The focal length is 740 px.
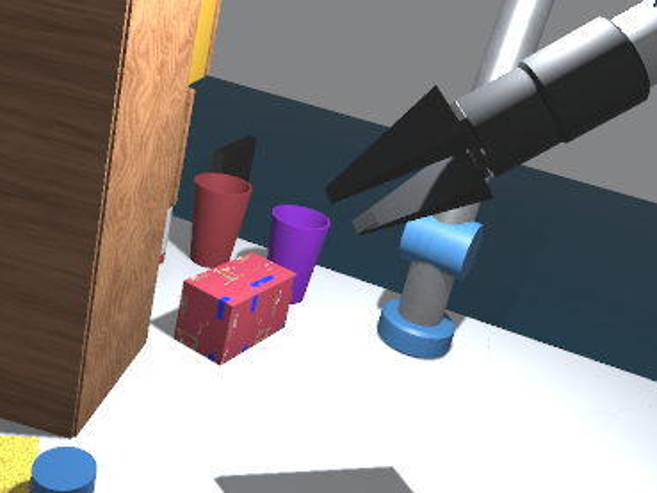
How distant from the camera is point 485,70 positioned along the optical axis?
2.735 ft

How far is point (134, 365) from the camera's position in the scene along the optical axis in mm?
750

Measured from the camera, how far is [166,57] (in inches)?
23.56

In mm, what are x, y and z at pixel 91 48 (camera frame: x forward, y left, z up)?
(507, 168, 140)

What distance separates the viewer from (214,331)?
2.549ft

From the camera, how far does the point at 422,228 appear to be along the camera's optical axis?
85.6 centimetres

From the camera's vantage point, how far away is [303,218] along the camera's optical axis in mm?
960

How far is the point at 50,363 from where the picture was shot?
60.9cm

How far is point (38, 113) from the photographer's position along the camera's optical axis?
20.85 inches

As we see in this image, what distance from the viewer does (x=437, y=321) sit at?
90.2 centimetres
